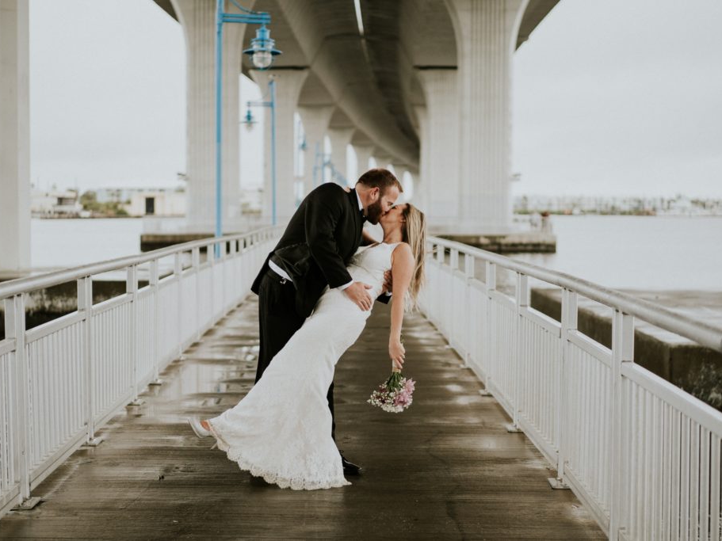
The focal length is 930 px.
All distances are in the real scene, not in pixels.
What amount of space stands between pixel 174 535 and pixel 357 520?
2.92ft

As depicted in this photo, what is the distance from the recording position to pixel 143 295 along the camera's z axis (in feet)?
26.0

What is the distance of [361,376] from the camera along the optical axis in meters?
8.87

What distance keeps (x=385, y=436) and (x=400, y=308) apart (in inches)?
65.4

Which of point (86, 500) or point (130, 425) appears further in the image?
point (130, 425)

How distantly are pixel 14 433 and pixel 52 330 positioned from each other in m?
0.78

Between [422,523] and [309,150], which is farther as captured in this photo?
[309,150]

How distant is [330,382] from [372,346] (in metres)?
5.81

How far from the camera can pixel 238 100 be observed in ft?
130

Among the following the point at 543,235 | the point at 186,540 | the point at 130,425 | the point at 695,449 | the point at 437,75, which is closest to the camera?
the point at 695,449

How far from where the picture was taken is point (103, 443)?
6.10 metres

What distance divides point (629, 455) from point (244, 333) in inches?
333

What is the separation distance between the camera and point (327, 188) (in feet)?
16.5

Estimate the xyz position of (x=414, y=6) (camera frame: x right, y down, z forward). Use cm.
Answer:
(262, -1286, 4543)

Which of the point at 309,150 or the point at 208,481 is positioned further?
the point at 309,150

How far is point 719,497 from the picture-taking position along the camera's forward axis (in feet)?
10.4

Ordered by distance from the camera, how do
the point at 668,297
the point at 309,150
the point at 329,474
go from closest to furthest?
1. the point at 329,474
2. the point at 668,297
3. the point at 309,150

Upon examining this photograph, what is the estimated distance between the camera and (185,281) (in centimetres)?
1040

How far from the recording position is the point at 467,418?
7.01 meters

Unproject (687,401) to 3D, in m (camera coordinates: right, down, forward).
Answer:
(1.20, 0.48, 3.43)

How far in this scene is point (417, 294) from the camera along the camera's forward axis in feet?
17.5

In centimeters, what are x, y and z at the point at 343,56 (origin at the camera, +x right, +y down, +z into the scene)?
(-116, -1423, 6193)

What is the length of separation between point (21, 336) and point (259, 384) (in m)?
1.29
